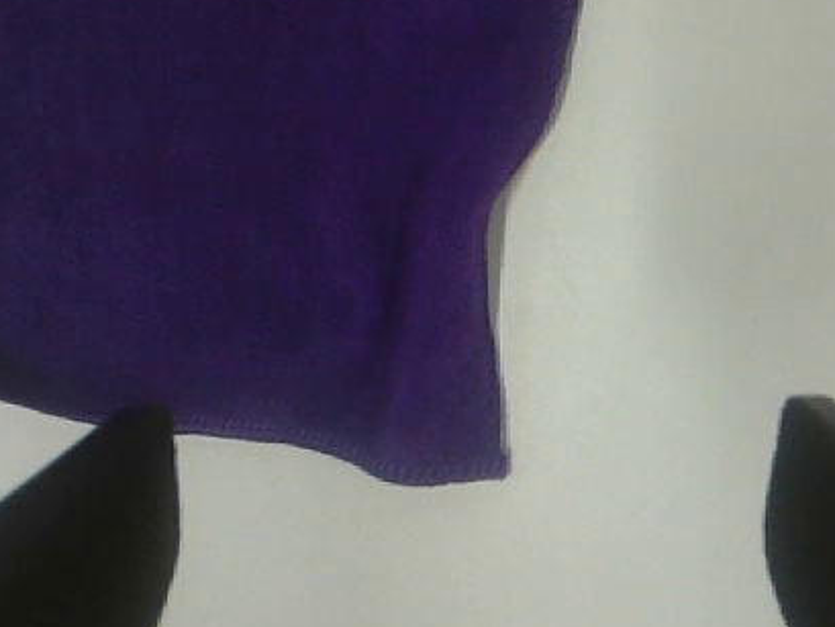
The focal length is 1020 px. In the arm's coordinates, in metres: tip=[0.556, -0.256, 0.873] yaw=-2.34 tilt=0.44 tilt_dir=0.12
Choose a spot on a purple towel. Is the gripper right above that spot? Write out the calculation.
Purple towel: at (192, 41)
Spot straight below the gripper: (642, 299)
Gap right in the image ≈ -0.116 m
Gap up in the image ≈ 0.061 m
Image right, in the arm's axes = (cos(yaw), sin(yaw)) = (cos(-2.34), sin(-2.34)) = (-0.696, -0.718)
Image up, in the arm's axes = (-sin(yaw), cos(yaw)) = (0.718, -0.696)
Move = gap right * image right + gap up * image up = -0.116 * (-0.696, -0.718) + 0.061 * (0.718, -0.696) = (0.125, 0.041) m
New position = tip + move = (0.556, -0.256) + (0.125, 0.041) = (0.681, -0.215) m
Length of the move = sqrt(0.125^2 + 0.041^2) = 0.132 m
Lined up (within 0.02 m)? 0.132 >= 0.02, so no
